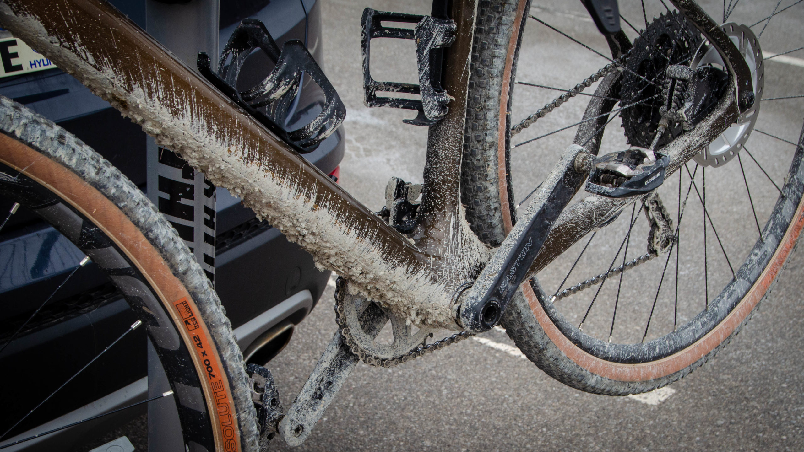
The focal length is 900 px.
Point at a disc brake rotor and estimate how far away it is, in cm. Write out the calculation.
Position in the image: (748, 116)
Opposite edges: (724, 163), (741, 25)
Size in pixels = √((741 - 724)² + (163 - 25)²) = 139 px
Physical size ≈ 15.5 cm
Distance from the camera = focal length · physical size / size in pixels = 900 · 15.5 / 139 = 100.4 cm
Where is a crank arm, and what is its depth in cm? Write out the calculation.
Position in the image: (520, 247)
Opposite edges: (467, 330), (583, 149)
Size in pixels = √((583 - 467)² + (330 - 149)²) = 215 px
Physical size ≈ 19.6 cm
Distance from the camera = focal length · physical size / size in pixels = 900 · 19.6 / 215 = 82.0 cm
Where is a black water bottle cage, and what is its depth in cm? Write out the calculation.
Position in the image: (275, 84)
Opposite edges: (227, 44), (333, 131)
Size in pixels = √((333 - 227)² + (131 - 44)²) = 137 px
Physical size ≈ 11.5 cm
Distance from the camera = focal length · physical size / size in pixels = 900 · 11.5 / 137 = 75.5 cm
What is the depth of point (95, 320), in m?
0.830
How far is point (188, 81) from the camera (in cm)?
68.4
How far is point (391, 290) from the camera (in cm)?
81.1
